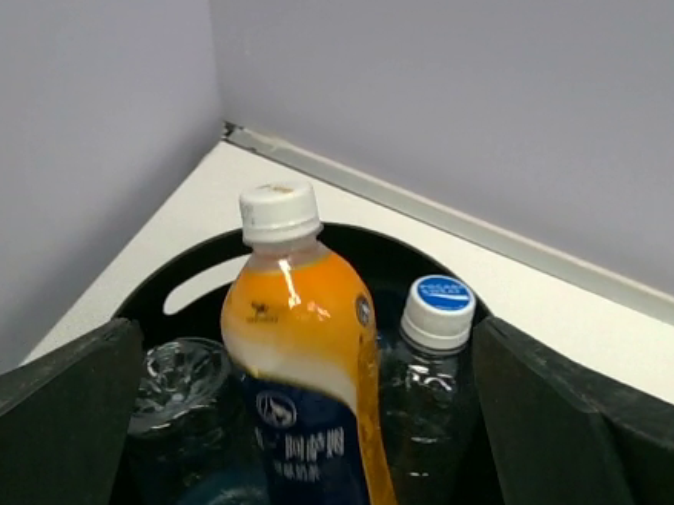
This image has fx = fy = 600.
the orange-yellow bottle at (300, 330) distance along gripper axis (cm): 2.7
